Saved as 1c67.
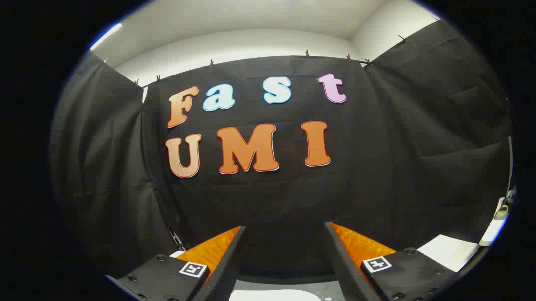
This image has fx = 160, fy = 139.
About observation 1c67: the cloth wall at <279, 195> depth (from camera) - 98 centimetres
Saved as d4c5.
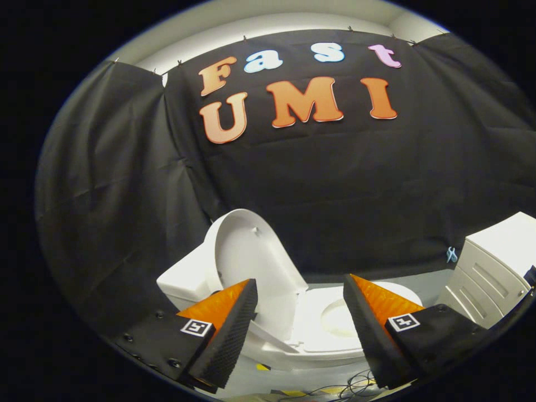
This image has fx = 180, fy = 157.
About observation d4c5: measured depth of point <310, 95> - 82 centimetres
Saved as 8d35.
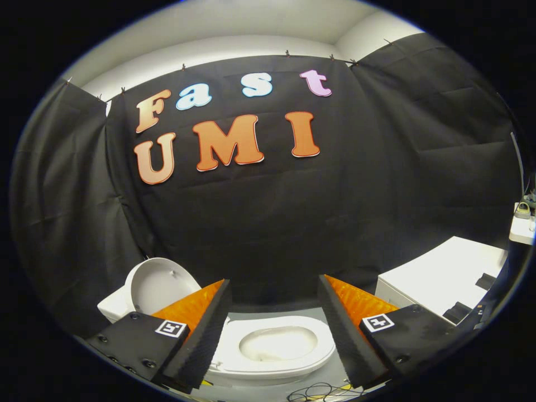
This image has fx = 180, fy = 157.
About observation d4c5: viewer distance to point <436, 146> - 67 centimetres
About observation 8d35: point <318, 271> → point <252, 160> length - 95 centimetres
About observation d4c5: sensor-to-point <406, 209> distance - 87 centimetres
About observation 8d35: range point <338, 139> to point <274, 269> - 106 centimetres
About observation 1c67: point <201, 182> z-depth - 103 centimetres
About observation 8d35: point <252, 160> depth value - 98 centimetres
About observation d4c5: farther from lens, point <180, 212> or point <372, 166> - point <180, 212>
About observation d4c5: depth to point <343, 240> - 109 centimetres
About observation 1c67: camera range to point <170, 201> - 107 centimetres
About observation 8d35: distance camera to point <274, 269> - 113 centimetres
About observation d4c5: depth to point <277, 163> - 101 centimetres
